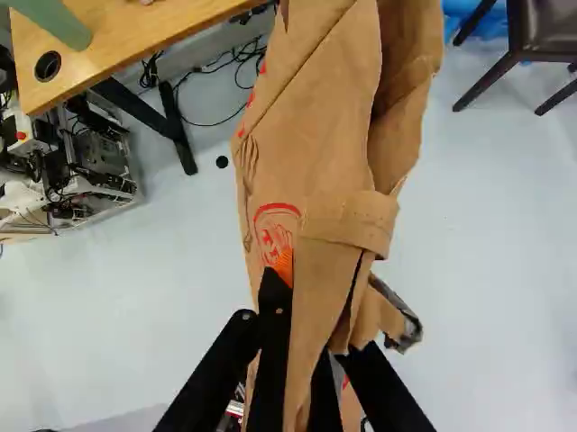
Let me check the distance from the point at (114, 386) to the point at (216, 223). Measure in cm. Around 113.1 cm.
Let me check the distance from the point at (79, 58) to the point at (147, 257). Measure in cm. Around 98.8 cm.
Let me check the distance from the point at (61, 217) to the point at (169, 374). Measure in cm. Around 102.0 cm.
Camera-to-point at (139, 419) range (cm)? 119.2 cm from the camera.
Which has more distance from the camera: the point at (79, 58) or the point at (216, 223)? Farther: the point at (216, 223)
